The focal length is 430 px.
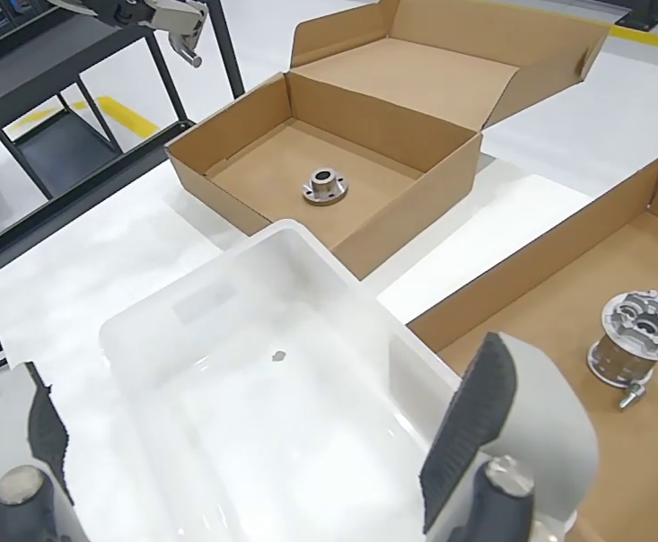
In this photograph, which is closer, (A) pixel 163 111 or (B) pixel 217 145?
(B) pixel 217 145

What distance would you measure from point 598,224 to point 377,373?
9.75 inches

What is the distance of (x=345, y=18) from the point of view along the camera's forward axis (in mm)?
655

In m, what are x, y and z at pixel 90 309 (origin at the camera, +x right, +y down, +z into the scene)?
(-0.278, 0.046, 0.468)

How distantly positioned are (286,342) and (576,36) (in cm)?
50.5

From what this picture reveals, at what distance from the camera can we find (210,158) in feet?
2.012

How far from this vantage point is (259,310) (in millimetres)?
429

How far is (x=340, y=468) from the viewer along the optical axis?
0.323 meters

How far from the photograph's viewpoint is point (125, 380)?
1.130 feet

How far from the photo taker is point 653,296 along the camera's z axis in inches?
12.88

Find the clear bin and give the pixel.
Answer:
(287,231)

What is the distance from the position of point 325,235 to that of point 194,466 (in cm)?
27.2

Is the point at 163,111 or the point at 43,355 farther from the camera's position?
the point at 163,111

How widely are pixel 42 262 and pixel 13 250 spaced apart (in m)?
0.636

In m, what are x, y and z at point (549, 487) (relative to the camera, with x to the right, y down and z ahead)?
(0.039, 0.039, 0.078)

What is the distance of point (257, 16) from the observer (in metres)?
2.378

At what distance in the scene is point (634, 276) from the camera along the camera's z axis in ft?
1.344

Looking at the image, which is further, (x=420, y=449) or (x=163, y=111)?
(x=163, y=111)
